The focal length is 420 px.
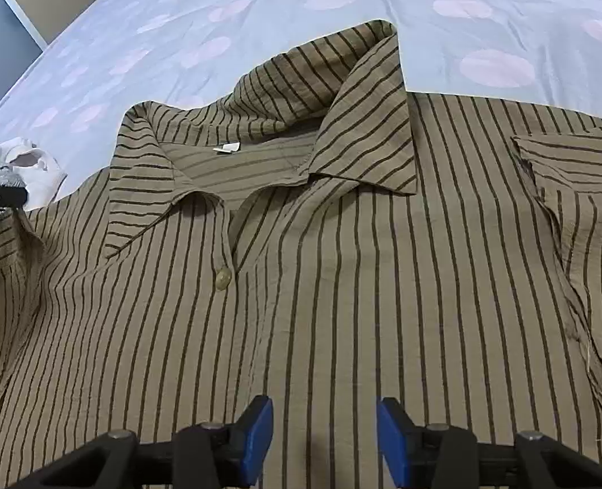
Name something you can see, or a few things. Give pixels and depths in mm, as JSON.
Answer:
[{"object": "shirt", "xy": [363, 276], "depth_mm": 248}]

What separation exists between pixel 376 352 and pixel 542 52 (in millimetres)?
333

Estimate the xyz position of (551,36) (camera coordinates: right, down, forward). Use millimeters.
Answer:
(245, -225, 349)

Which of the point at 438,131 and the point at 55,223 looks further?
the point at 55,223

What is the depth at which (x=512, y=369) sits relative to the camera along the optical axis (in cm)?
19.3

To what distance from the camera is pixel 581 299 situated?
0.655ft

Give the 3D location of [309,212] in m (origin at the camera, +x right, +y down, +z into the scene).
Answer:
(0.005, -0.020, 0.275)

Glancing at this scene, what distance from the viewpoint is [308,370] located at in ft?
0.72

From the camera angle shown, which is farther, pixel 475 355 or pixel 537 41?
pixel 537 41

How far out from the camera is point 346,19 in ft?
1.50

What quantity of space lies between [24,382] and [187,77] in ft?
1.22

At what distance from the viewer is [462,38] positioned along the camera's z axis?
376 mm

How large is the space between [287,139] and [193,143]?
0.291 feet

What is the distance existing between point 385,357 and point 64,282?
26.8cm

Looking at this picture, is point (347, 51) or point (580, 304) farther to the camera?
point (347, 51)

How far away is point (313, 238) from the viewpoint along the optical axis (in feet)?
0.87

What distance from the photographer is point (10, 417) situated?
0.890ft

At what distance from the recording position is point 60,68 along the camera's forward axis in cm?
75.3
